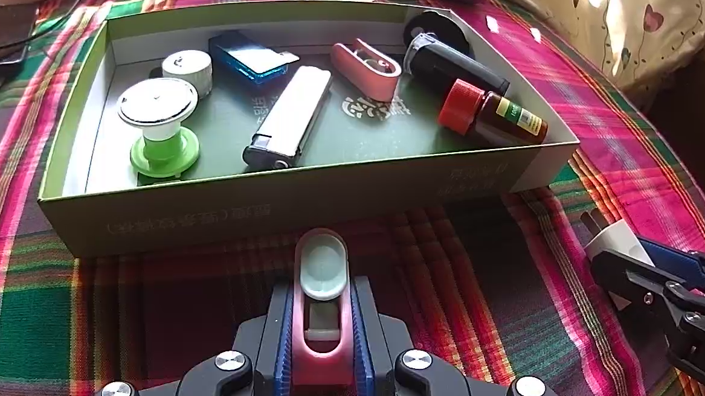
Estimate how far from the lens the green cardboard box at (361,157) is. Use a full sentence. The distance between the lens and the green cardboard box at (361,157) is 17.8 cm.
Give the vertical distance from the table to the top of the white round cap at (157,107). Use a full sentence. Measured up from the table, the highest point of the white round cap at (157,107) is at 3.5 cm.
